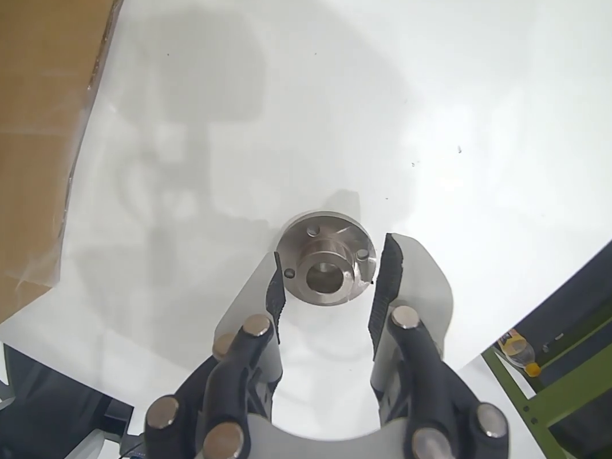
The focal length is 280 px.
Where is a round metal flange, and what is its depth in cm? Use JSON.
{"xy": [327, 253], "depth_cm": 13.1}
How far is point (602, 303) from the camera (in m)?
0.763
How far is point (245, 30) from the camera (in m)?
0.112
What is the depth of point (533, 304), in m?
0.171
